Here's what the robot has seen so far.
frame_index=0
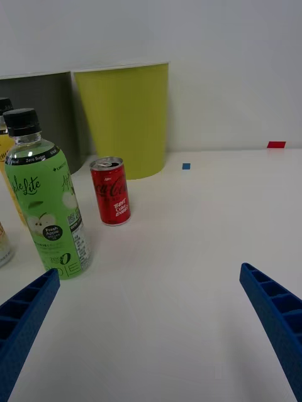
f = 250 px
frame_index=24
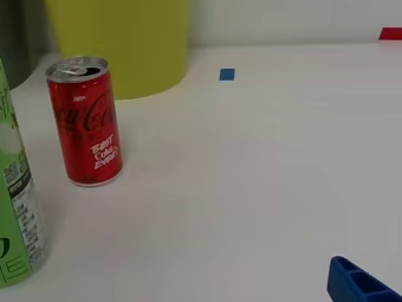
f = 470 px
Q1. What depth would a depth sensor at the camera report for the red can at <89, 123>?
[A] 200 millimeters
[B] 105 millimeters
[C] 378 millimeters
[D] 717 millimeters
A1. C

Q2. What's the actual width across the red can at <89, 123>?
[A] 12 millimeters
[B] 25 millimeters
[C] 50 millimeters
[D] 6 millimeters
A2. C

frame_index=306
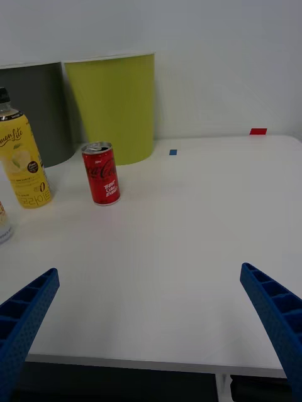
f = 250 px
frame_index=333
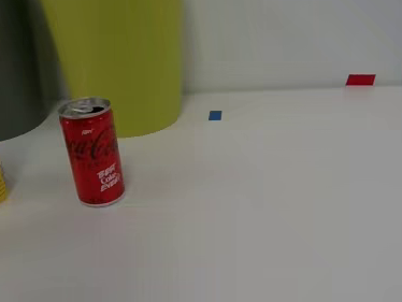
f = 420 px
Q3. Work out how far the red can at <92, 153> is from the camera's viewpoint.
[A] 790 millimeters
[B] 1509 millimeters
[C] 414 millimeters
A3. C

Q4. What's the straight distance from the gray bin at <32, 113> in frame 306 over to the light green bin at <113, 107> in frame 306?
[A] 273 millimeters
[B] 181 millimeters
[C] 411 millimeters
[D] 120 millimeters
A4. B

